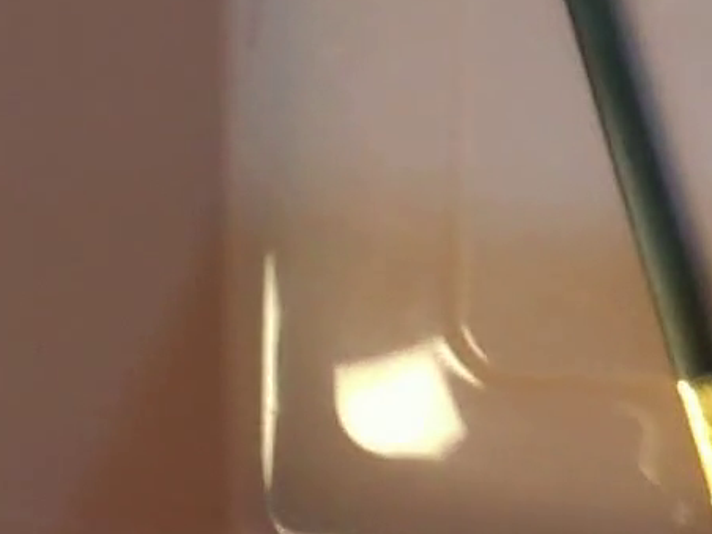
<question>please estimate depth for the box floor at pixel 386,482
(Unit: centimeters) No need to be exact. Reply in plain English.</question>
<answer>Depth: 23 cm.</answer>
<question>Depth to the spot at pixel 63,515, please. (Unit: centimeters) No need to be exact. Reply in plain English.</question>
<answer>19 cm from the camera.</answer>
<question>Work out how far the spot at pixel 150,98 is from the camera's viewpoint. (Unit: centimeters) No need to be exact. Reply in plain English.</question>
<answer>Maybe 20 cm.</answer>
